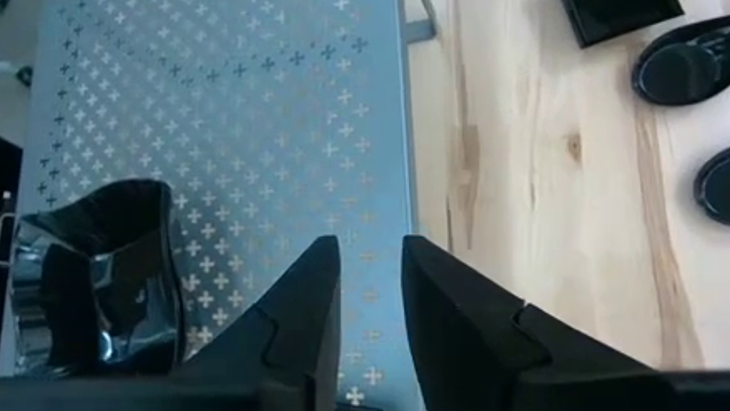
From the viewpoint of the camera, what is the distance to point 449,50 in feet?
1.300

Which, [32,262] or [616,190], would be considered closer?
[32,262]

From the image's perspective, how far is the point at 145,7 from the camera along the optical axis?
0.953ft

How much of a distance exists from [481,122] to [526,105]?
0.032m

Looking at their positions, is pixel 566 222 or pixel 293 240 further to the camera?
pixel 566 222

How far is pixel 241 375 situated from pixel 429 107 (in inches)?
13.86

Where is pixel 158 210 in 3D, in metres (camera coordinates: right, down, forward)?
(-0.091, 0.002, 0.233)

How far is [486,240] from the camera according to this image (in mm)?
366

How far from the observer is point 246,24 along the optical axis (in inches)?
10.55

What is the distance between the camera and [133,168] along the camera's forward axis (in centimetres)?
27.5

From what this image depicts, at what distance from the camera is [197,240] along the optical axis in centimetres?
25.6

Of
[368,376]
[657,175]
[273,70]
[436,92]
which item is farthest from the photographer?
[436,92]

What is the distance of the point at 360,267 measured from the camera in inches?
9.02

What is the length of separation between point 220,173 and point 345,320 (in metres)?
0.093

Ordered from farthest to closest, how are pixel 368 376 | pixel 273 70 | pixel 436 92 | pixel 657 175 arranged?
pixel 436 92 > pixel 657 175 > pixel 273 70 > pixel 368 376

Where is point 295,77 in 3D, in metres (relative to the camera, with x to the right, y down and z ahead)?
(-0.034, -0.061, 0.254)

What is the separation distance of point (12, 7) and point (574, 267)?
215.5cm

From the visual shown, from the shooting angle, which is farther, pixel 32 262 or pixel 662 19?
pixel 662 19

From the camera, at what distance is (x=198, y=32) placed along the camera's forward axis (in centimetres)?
27.6

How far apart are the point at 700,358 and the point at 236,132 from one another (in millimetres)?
285

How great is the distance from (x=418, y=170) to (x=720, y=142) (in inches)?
7.25

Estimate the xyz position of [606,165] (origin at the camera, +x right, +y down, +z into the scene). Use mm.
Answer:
(152, -26, 352)

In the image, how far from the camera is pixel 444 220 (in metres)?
0.377
